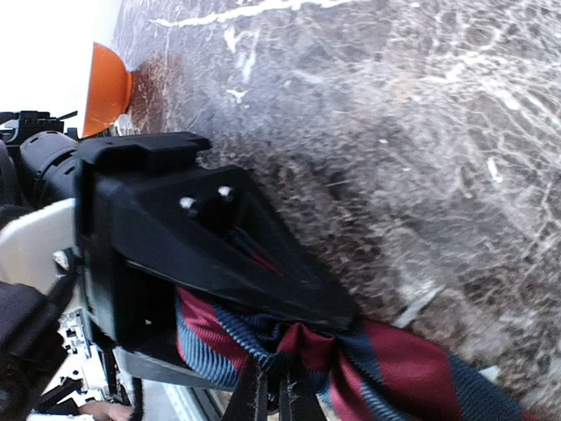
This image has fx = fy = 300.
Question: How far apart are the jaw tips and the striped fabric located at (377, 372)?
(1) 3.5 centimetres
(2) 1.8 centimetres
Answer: 1

